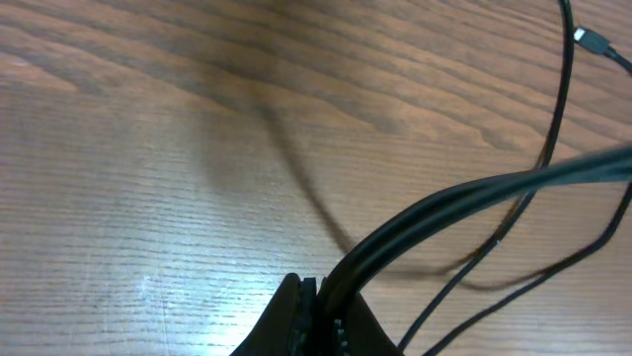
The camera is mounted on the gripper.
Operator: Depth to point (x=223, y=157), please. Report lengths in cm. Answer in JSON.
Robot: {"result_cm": 17.9}
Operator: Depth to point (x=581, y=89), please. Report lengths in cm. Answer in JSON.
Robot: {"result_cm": 23.6}
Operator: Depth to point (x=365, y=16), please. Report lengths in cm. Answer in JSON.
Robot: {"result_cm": 19.0}
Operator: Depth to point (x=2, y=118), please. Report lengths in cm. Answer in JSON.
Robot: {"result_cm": 15.2}
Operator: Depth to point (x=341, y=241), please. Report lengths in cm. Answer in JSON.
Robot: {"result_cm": 20.2}
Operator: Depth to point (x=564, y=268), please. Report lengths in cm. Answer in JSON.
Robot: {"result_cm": 25.2}
